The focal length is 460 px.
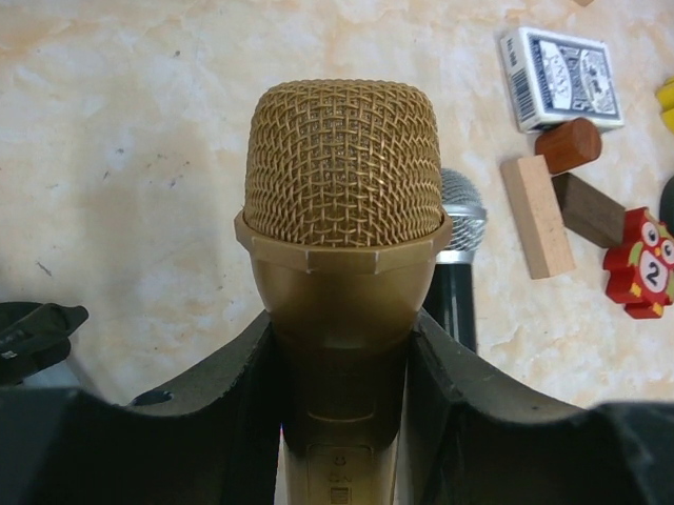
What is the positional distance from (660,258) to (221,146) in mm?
305

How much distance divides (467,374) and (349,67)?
0.207m

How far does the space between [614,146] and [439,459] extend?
34.7 cm

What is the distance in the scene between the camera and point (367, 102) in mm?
91

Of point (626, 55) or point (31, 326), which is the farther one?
point (626, 55)

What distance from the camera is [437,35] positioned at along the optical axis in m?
0.283

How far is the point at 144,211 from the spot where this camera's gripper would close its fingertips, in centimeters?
10.2

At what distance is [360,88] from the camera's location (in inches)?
3.65

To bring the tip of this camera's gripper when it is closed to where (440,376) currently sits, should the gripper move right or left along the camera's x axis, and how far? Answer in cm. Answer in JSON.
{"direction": "right", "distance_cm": 1.7}

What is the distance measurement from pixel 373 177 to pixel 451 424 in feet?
0.156

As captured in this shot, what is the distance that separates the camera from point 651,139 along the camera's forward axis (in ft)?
1.203

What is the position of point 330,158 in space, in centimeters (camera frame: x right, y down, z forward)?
(-0.1, -1.9, 9.0)

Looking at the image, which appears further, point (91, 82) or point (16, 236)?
point (91, 82)

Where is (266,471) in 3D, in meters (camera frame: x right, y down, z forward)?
(-0.015, 0.048, 0.100)

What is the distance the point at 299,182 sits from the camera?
0.091 metres

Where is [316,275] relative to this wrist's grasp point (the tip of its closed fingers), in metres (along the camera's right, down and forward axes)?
(-0.007, -0.015, -0.057)

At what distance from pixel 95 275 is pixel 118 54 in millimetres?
98

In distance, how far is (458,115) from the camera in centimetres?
27.9

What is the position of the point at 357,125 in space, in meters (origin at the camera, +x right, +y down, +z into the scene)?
(0.004, -0.025, 0.090)

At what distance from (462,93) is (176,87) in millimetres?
172

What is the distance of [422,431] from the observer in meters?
0.100

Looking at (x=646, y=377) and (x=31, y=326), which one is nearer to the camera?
(x=31, y=326)

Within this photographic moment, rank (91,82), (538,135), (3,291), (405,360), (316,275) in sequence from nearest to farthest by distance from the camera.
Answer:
1. (316,275)
2. (405,360)
3. (3,291)
4. (91,82)
5. (538,135)

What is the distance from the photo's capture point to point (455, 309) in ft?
0.661

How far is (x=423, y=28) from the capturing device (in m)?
0.279

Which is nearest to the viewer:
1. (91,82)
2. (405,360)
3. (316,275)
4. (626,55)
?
(316,275)

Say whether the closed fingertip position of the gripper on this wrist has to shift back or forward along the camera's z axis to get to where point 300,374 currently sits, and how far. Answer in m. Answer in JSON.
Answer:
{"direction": "back", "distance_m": 0.036}
